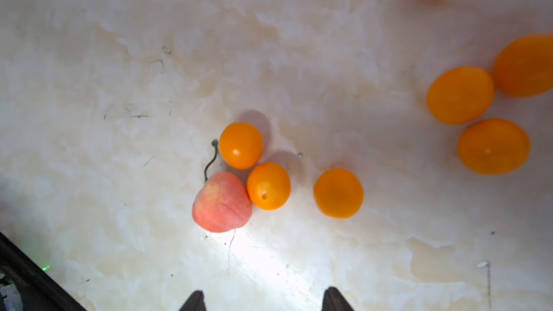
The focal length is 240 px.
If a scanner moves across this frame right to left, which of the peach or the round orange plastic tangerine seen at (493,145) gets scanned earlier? the round orange plastic tangerine
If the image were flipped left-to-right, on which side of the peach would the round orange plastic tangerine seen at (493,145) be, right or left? left
